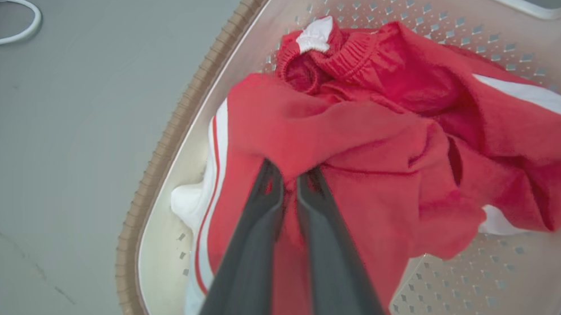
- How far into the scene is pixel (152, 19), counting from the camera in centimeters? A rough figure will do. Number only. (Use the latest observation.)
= 35
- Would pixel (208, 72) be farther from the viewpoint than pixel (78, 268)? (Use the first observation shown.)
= no
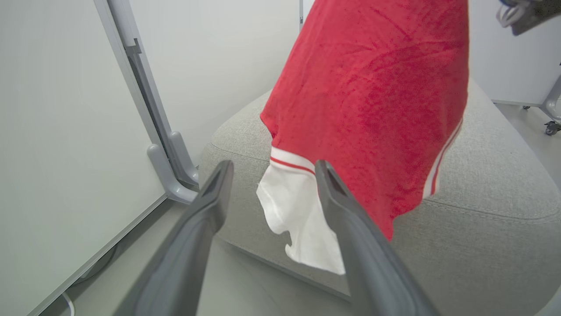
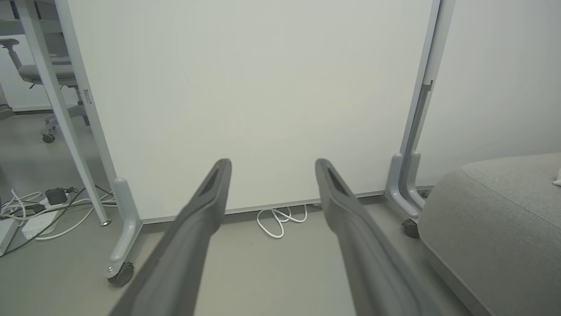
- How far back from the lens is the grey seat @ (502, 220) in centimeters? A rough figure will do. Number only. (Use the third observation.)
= 41
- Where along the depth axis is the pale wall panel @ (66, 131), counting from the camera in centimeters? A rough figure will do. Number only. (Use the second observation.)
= 41
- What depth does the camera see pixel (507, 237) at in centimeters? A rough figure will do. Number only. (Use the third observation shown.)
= 40
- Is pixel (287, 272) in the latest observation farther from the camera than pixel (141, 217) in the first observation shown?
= yes
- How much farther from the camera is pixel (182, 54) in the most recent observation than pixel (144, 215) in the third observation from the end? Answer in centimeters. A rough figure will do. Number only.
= 37
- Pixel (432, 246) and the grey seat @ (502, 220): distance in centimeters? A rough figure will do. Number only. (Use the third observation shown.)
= 20
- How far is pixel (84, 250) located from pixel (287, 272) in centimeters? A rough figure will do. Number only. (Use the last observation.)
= 69
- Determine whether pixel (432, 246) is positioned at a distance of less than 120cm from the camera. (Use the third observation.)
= yes
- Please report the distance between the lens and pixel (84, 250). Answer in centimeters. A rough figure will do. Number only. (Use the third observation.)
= 73
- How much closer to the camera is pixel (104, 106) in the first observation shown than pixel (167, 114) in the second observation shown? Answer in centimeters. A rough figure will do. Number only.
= 26
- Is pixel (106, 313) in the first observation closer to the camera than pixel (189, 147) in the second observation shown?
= yes
